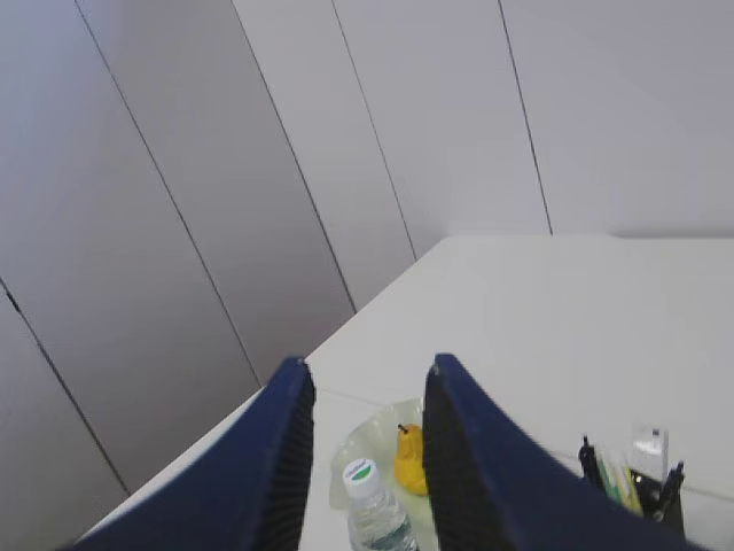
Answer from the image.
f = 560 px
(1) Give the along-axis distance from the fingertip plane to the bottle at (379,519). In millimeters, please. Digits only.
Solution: 260
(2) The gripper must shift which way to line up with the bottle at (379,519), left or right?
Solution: right
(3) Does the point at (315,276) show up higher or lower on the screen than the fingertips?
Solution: higher
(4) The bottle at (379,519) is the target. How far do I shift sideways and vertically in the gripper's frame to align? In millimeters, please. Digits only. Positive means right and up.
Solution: 17, -350
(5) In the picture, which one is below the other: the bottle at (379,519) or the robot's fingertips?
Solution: the bottle at (379,519)
